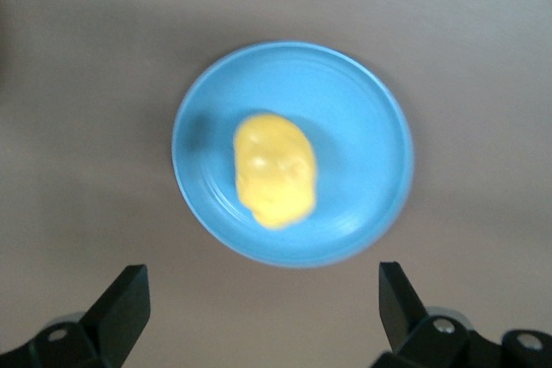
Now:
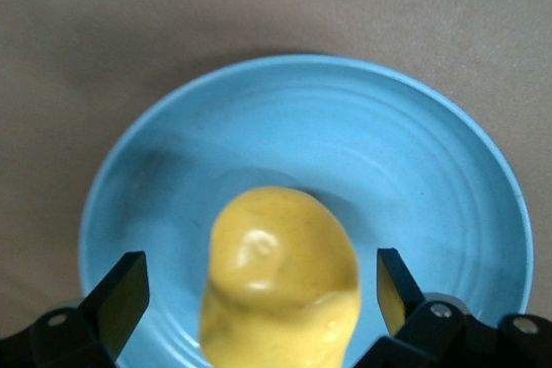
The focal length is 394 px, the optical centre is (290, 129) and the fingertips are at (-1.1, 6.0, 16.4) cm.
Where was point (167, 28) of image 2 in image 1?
[190, 45]
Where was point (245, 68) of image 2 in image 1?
[235, 57]
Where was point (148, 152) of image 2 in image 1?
[197, 113]
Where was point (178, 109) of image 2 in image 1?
[207, 87]
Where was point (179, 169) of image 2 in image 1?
[215, 119]
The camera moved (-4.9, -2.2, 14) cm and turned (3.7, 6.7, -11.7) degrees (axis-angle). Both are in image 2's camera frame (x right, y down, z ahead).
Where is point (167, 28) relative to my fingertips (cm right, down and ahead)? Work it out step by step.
In image 1: (190, 45)
Lens distortion: small
With the camera's turn undone = (190, 45) rotated by (-3.7, -6.7, 11.7) degrees = (159, 45)
Disparity in y = 45 - 28 = 17 px
Pixels from centre = 45 - 129 = -84 px
Depth = (focal length * move down - pixels from centre * move ahead) / disparity = (394 * (-2.2) - (-84) * 14) / 17 = (-866.8 - (-1176)) / 17 = 309.2 / 17 = 18.2 cm
Right of the camera = (x - centre x) * depth / focal length = (167 - 290) * 18.2 / 394 = -5.7 cm
Down from the camera = (y - centre y) * depth / focal length = (28 - 129) * 18.2 / 394 = -4.7 cm
From the fingertips = (right, down, depth) - fingertips = (-5.7, -4.7, 18.2) - (-1.1, 6.0, 16.4) = (-4.6, -10.7, 1.8) cm
Between the fingers? no
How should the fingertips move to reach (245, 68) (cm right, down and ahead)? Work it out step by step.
In image 1: (235, 57)
Lens distortion: small
With the camera's turn undone = (235, 57) rotated by (-3.7, -6.7, 11.7) degrees = (202, 67)
Disparity in x = 202 - 245 = -43 px
Pixels from centre = 202 - 290 = -88 px
Depth = (focal length * move right - pixels from centre * move ahead) / disparity = (394 * (-4.9) - (-88) * 14) / (-43) = (-1930.6 - (-1232)) / (-43) = -698.6 / (-43) = 16.2 cm
Right of the camera = (x - centre x) * depth / focal length = (245 - 290) * 16.2 / 394 = -1.9 cm
Down from the camera = (y - centre y) * depth / focal length = (68 - 129) * 16.2 / 394 = -2.5 cm
From the fingertips = (right, down, depth) - fingertips = (-1.9, -2.5, 16.2) - (-1.1, 6.0, 16.4) = (-0.8, -8.5, -0.2) cm
Between the fingers? no
